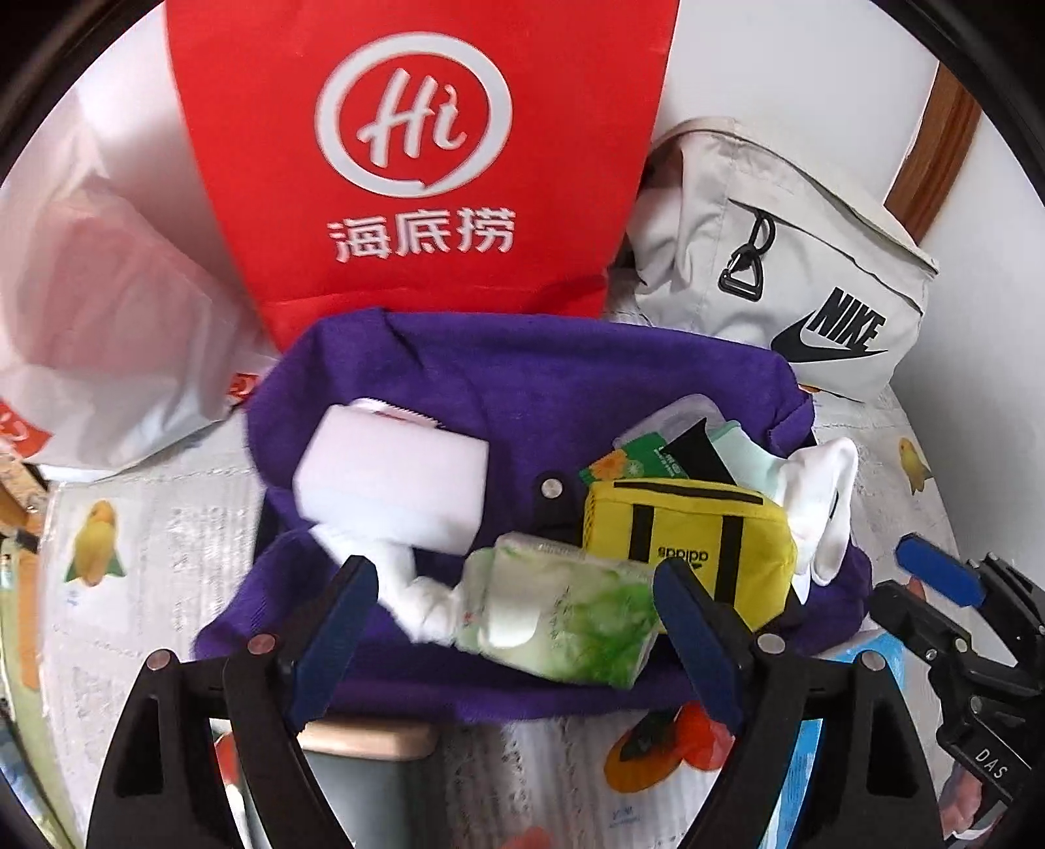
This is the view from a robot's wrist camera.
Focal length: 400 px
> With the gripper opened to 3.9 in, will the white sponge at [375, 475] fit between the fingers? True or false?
True
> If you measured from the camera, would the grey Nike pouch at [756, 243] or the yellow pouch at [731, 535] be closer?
The yellow pouch
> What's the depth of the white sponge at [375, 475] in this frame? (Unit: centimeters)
Approx. 16.3 cm
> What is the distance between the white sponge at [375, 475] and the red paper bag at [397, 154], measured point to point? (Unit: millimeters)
Approx. 147 mm
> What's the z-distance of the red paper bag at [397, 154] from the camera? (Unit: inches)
Approx. 5.4 in
